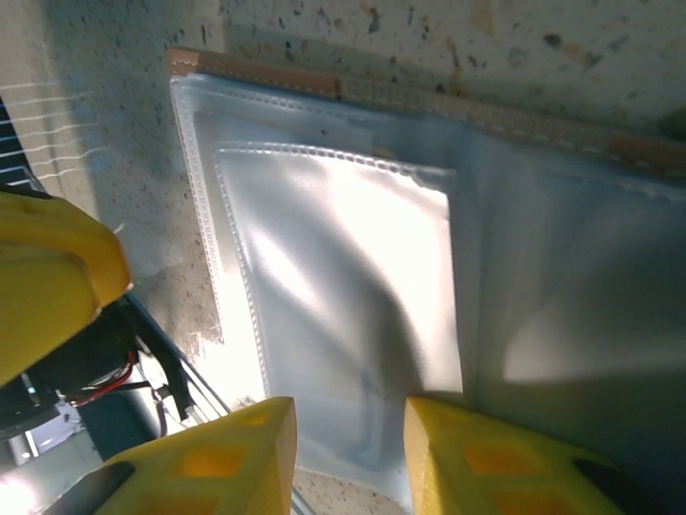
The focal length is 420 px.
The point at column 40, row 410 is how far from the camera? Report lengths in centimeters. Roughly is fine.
about 29 centimeters
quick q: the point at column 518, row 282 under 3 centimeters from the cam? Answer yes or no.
no
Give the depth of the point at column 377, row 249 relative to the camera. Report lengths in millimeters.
about 80 millimeters
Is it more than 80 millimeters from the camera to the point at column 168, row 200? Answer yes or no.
yes
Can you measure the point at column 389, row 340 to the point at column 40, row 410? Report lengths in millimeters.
about 312 millimeters
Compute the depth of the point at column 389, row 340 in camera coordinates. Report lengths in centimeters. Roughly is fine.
about 9 centimeters
